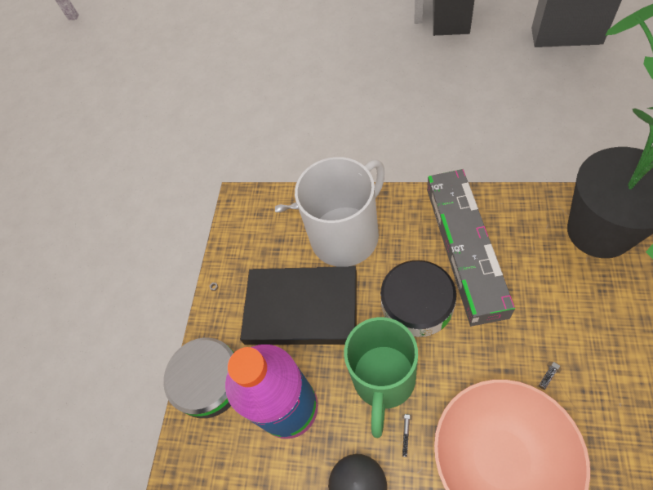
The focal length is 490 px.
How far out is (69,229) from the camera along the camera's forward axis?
1868mm

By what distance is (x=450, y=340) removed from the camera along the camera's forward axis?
21.95 inches

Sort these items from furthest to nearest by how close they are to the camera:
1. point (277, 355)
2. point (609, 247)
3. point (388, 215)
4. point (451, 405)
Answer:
point (388, 215), point (609, 247), point (451, 405), point (277, 355)

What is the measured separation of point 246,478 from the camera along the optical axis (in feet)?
1.695

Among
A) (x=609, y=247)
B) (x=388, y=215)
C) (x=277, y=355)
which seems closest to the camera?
(x=277, y=355)

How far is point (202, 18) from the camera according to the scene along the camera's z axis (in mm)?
2390

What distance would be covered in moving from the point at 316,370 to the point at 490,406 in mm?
190

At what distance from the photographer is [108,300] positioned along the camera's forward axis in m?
1.692

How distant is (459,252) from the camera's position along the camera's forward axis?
572 millimetres

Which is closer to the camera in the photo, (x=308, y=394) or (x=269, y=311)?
(x=308, y=394)

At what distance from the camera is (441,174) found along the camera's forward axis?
24.76 inches

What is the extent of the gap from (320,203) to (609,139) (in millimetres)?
1520

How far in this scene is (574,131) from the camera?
1766 mm

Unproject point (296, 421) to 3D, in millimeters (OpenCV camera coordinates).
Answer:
(-29, 173, 481)

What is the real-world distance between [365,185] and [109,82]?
2.076 meters

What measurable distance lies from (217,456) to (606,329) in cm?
44.7

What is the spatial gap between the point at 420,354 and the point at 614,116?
164.4 cm

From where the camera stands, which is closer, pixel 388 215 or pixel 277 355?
pixel 277 355

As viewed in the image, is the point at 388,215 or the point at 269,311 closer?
the point at 269,311

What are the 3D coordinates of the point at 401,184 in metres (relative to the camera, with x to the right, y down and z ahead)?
(0.102, -0.082, 0.670)

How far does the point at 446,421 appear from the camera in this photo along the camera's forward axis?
19.06 inches

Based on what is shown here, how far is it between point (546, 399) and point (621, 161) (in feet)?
0.881

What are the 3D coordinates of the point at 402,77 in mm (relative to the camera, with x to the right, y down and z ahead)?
(312, -683, 2012)
